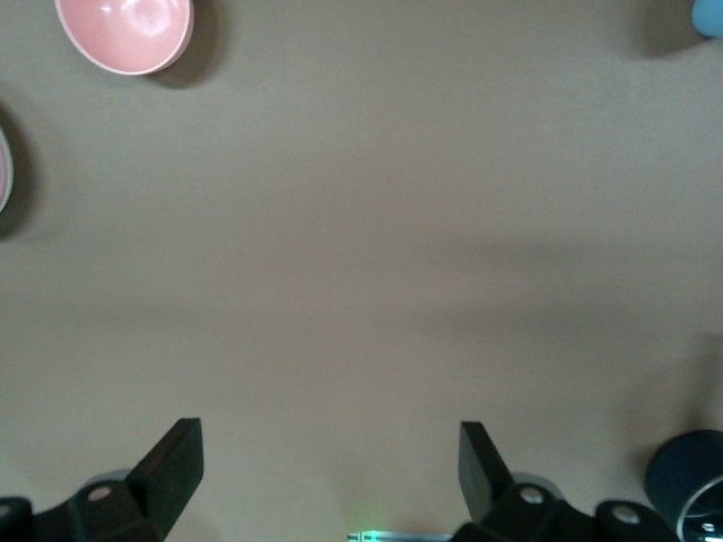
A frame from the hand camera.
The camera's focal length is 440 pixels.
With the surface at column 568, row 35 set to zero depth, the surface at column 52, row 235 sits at 3.0 in.
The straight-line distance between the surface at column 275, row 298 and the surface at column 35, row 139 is 13.8 in.
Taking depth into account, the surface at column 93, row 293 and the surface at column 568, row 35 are 26.2 in apart.
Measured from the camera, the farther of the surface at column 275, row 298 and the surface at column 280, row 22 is the surface at column 275, row 298.
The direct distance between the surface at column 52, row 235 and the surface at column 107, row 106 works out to 7.3 in.
